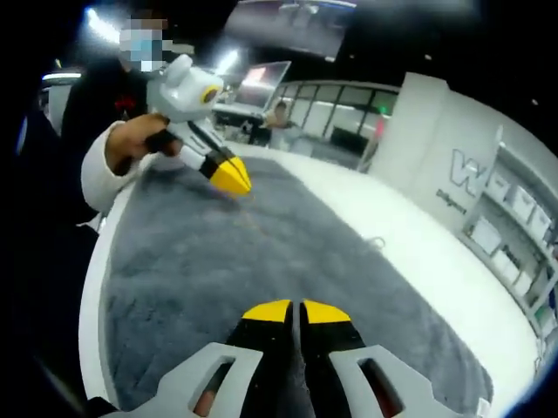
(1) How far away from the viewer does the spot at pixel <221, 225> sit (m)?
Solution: Its depth is about 0.179 m.
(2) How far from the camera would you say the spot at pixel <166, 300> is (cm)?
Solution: The depth is 9.4 cm.
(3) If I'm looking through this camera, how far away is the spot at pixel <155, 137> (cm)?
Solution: Depth: 16.6 cm.
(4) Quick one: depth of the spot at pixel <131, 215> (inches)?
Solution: About 6.1 in from the camera.
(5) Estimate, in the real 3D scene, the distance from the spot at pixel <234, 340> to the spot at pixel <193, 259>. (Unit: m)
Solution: About 0.089 m.
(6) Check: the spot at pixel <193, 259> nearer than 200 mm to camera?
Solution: yes
